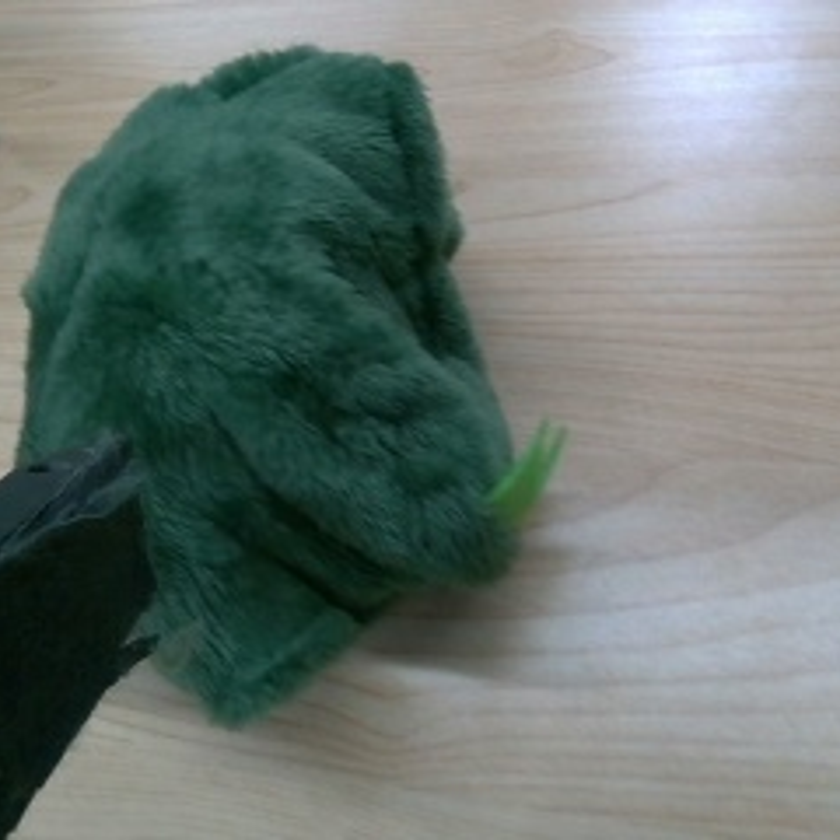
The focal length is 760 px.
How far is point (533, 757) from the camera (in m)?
0.17
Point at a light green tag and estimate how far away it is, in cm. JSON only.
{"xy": [523, 474], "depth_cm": 14.4}
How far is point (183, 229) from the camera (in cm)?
14.0
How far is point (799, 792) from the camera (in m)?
0.16
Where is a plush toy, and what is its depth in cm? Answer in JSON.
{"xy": [271, 330], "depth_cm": 13.6}
